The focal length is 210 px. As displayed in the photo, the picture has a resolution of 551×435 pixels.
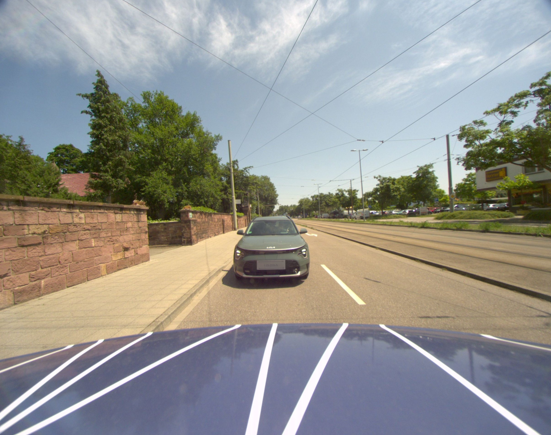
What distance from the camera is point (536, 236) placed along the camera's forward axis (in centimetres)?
889

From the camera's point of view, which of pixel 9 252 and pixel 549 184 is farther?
pixel 549 184

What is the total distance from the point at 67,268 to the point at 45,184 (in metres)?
22.1

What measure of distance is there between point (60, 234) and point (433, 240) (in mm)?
14050

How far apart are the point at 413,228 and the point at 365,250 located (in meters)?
10.0

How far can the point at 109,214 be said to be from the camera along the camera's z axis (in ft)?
19.4

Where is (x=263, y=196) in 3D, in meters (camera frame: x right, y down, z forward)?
(-4.15, -7.57, 74.59)

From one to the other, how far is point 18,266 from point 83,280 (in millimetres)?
1368

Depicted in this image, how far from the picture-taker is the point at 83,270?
4.97 m

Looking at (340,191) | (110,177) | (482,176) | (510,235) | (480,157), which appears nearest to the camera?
(510,235)

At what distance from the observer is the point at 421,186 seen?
40.8m

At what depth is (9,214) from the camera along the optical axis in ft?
12.0

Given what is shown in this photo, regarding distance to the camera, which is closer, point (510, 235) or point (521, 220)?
point (510, 235)

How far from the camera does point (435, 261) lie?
6576 mm

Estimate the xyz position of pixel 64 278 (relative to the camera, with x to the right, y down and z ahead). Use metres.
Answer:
(-4.59, 1.34, 4.52)

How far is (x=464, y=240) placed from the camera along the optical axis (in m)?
10.2

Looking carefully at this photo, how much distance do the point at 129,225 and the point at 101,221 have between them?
1102 mm

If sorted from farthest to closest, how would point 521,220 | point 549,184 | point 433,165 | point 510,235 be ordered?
point 433,165 → point 549,184 → point 521,220 → point 510,235

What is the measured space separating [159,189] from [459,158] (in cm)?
3084

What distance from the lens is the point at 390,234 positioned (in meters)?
14.2

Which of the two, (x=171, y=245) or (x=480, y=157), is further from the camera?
(x=480, y=157)

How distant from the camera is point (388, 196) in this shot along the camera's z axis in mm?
42067

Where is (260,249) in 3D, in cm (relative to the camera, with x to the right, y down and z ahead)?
(-35, 72, 469)
